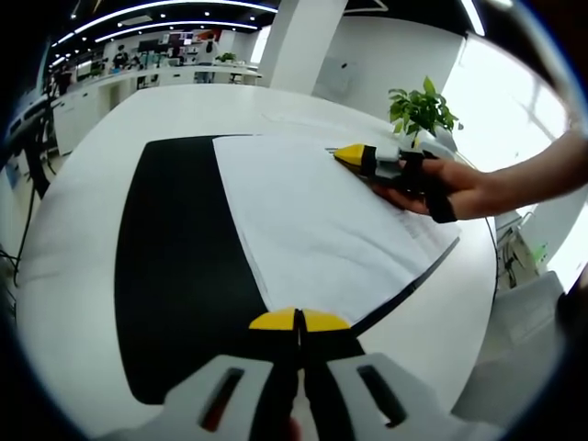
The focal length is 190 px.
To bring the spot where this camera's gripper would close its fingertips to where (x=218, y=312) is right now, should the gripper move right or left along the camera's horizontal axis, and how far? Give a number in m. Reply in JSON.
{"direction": "left", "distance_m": 0.054}

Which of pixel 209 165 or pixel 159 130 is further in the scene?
pixel 159 130

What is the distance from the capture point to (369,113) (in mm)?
2459

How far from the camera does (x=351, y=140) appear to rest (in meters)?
0.465

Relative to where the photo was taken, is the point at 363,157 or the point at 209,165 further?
the point at 363,157

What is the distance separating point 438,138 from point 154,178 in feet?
1.252

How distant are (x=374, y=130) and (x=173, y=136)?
767 mm

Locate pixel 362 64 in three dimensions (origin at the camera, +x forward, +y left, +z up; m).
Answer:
(2.211, -1.055, 2.486)

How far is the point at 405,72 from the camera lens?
5.769 feet

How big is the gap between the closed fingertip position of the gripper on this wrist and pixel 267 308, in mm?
23

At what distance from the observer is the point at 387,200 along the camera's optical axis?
0.849 feet

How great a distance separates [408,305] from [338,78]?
3594 millimetres

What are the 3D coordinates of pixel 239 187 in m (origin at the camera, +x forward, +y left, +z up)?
(0.198, 0.061, 0.035)

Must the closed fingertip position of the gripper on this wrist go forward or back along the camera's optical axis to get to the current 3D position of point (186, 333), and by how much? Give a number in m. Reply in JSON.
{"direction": "back", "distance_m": 0.024}

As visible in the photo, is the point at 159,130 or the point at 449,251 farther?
the point at 159,130

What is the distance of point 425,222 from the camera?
0.252m

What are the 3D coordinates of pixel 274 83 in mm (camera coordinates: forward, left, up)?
(2206, 309, 1922)

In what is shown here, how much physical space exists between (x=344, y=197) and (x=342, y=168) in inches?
2.99

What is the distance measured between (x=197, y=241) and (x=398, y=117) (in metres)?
0.980

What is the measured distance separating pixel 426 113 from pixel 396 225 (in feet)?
2.579

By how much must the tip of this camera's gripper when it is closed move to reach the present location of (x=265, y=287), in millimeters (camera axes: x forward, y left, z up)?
(15, 25, 12)

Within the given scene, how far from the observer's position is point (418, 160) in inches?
8.17

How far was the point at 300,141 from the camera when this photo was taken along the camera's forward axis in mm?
329

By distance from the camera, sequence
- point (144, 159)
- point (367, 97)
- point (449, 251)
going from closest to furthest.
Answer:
point (144, 159) → point (449, 251) → point (367, 97)

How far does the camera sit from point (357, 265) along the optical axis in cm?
16.2

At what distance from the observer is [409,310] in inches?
5.79

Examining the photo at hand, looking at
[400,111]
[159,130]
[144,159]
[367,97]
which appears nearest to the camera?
[144,159]
